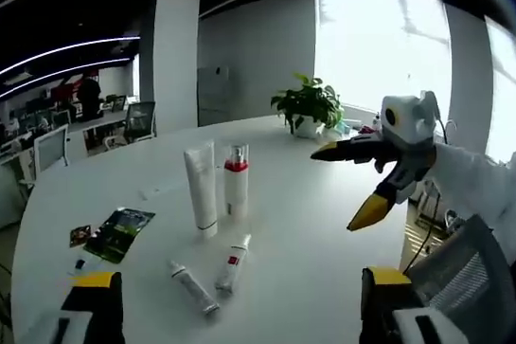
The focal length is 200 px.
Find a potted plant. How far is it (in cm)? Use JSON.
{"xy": [307, 105], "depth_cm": 94.9}
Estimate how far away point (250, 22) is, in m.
2.504
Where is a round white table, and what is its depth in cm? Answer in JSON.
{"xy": [316, 228], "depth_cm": 39.6}
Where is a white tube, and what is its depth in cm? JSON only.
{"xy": [200, 188], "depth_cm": 31.1}
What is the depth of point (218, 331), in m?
0.207
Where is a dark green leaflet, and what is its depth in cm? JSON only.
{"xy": [119, 233], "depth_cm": 35.4}
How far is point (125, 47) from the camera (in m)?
4.324
